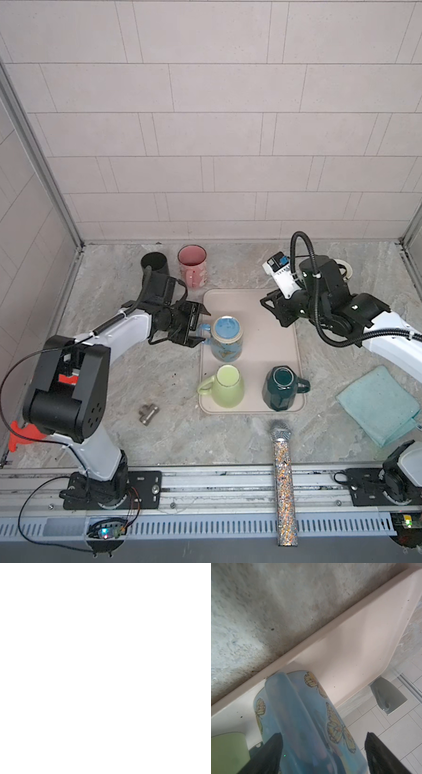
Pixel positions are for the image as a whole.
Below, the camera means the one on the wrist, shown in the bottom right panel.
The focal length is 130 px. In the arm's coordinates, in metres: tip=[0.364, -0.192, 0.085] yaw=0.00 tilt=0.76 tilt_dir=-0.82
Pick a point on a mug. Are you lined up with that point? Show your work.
Mug: at (305, 722)
Spot straight below the gripper: (323, 740)
Gap right in the picture ≈ -0.005 m
Gap up in the picture ≈ 0.001 m
Picture right, in the arm's axes = (cos(yaw), sin(yaw)) = (cos(0.00), sin(0.00)) = (1.000, 0.000)
Picture up, in the arm's axes = (-sin(yaw), cos(yaw)) = (0.000, 1.000)
Move = gap right × picture right + gap up × picture up = -0.005 × (1.000, 0.000) + 0.001 × (0.000, 1.000) = (-0.005, 0.001) m
Target = tip + move = (0.364, -0.192) + (-0.005, 0.001) = (0.359, -0.191) m
Distance to move = √((-0.005)² + 0.001²) = 0.005 m
Lined up (within 0.02 m)? 0.005 < 0.02, so yes
